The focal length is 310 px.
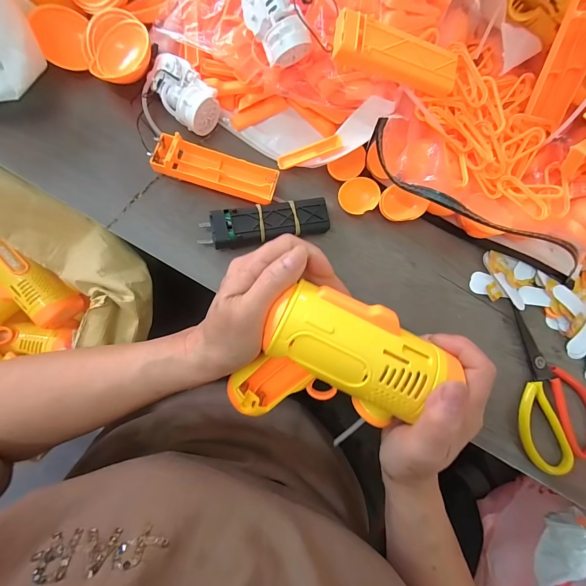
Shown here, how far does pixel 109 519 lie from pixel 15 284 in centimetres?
35.3

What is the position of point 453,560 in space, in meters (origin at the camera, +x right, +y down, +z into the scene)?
(0.132, 0.219, 0.255)

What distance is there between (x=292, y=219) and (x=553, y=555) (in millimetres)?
497

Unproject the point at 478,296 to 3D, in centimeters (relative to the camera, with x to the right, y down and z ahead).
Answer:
(19.3, 0.3, 32.3)

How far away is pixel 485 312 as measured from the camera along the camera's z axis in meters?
0.323

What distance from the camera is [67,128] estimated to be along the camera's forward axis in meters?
0.285

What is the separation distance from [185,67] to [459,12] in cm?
26.9

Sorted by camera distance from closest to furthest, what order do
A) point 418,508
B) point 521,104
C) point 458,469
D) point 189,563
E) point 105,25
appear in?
point 189,563
point 418,508
point 105,25
point 521,104
point 458,469

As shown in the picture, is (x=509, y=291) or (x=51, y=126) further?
(x=509, y=291)

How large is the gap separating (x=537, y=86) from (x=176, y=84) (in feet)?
1.090

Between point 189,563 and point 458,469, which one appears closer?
point 189,563

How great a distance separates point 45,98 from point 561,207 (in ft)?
1.649

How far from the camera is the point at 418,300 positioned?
31.7cm

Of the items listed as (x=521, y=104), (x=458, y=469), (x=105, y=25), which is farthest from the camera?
(x=458, y=469)

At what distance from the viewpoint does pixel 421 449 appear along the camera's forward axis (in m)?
0.198

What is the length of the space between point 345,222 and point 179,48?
0.230 metres

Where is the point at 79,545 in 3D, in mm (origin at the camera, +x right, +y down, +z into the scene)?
(-102, 120, 148)

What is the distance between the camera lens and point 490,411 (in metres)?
0.314

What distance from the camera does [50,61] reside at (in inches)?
10.90

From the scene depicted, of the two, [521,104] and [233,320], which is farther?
[521,104]

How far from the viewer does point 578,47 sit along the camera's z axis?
267 millimetres

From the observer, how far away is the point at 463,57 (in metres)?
0.285

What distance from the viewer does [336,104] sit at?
30.0 centimetres
